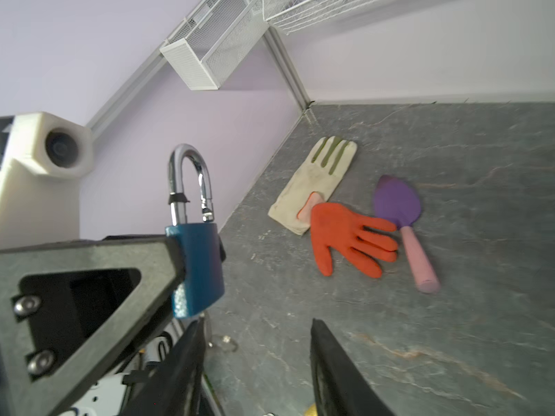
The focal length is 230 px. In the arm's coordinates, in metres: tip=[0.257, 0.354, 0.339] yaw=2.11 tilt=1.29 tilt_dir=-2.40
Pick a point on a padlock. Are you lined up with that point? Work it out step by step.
Padlock: at (201, 289)
Where the gripper would land if lowered straight down: (401, 400)
Offset right in the picture ~ -0.015 m
Offset up in the picture ~ 0.015 m
Picture right, in the arm's axes = (cos(yaw), sin(yaw)) = (cos(2.11), sin(2.11)) = (-0.513, 0.858)
Picture up, in the arm's axes = (-sin(yaw), cos(yaw)) = (-0.858, -0.513)
Move = offset right * picture right + offset up * picture up = -0.015 * (-0.513, 0.858) + 0.015 * (-0.858, -0.513) = (-0.005, -0.021) m
Target = tip + move = (0.257, 0.354) + (-0.005, -0.021) = (0.252, 0.333) m
Length of the move = sqrt((-0.005)**2 + (-0.021)**2) = 0.022 m
Lined up (within 0.02 m)? 0.022 >= 0.02, so no
